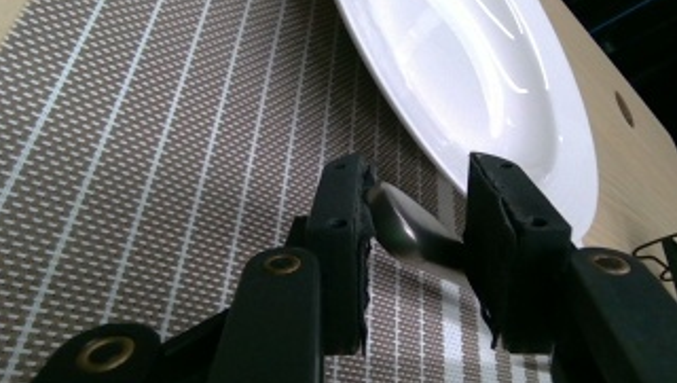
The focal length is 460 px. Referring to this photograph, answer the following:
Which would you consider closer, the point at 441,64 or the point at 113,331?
the point at 113,331

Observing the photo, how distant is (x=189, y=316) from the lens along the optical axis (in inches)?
4.52

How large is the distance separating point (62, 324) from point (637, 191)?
0.483 m

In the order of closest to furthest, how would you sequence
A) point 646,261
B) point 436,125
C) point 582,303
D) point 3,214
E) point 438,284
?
point 582,303 → point 3,214 → point 438,284 → point 436,125 → point 646,261

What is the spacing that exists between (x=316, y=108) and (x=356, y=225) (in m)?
0.094

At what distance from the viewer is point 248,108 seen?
147 millimetres

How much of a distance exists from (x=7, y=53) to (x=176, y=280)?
64 mm

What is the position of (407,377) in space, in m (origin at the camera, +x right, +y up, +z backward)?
(0.023, -0.062, -0.153)

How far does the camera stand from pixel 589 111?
0.407 metres

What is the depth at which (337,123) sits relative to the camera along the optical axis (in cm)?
17.1

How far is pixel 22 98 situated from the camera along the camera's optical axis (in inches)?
4.24

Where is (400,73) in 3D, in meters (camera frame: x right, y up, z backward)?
(0.028, 0.052, -0.198)

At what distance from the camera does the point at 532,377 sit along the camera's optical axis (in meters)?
0.200

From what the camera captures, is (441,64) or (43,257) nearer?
(43,257)

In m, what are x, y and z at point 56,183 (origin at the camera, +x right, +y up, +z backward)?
(-0.061, 0.002, -0.106)

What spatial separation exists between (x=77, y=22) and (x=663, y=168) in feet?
2.142

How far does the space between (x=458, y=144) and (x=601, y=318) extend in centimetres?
16.2

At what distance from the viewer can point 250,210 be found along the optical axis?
136 millimetres

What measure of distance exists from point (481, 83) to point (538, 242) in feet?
0.657

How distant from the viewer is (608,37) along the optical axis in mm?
2172

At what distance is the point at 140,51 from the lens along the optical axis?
0.424ft

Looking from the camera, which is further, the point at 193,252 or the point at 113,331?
the point at 193,252

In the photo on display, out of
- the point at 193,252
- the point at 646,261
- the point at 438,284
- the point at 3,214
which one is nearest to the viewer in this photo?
the point at 3,214
